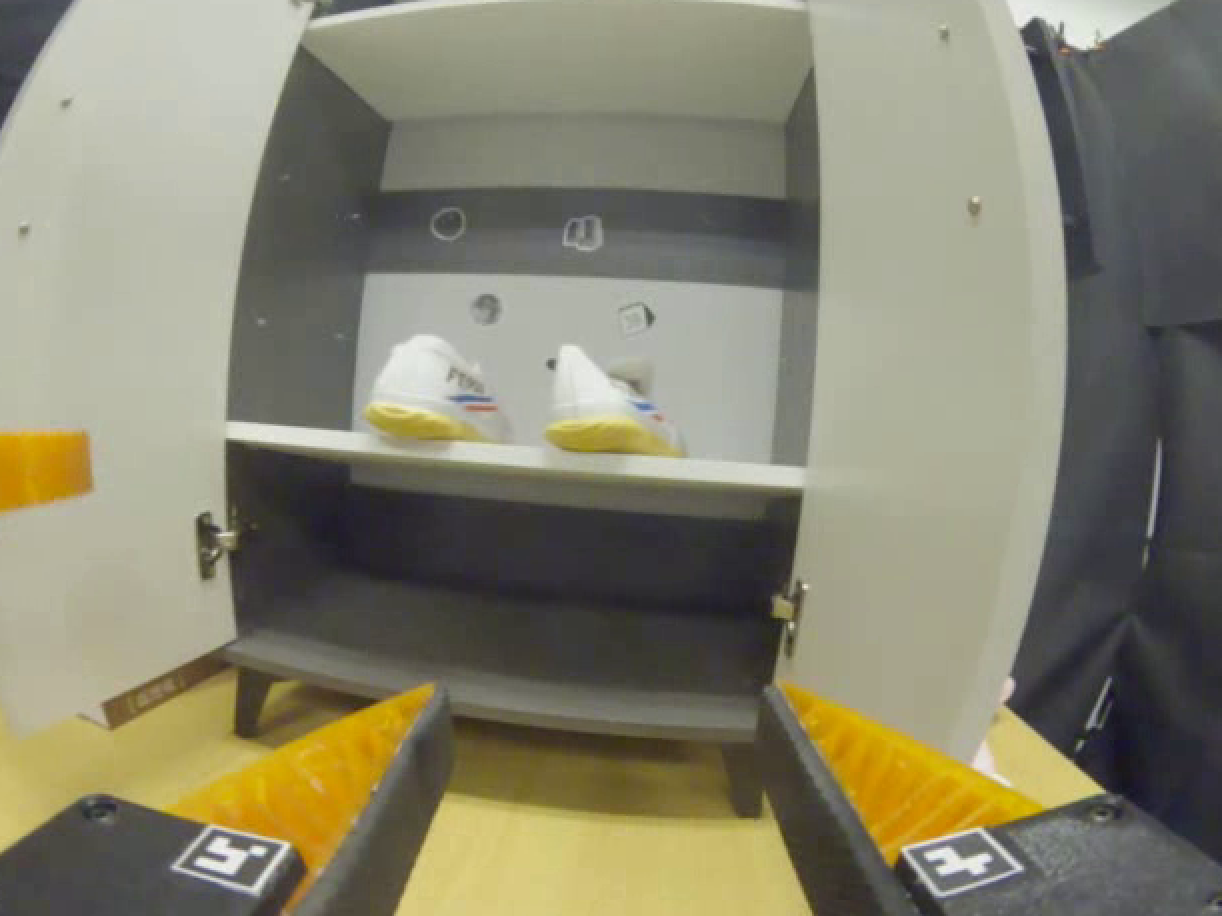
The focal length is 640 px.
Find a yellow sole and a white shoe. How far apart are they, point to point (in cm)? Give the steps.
Yellow sole: pixel (607, 433), depth ≈ 43.2 cm
White shoe: pixel (429, 393), depth ≈ 44.3 cm
Offset in the image plane ≈ 13.1 cm
Depth offset = 44.3 - 43.2 = 1.1 cm
Straight-line distance = √(offset in the image plane² + depth offset²) = √(13.1² + 1.1²) = 13.1 cm
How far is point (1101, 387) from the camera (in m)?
0.831
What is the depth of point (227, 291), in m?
0.452
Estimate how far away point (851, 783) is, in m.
0.099
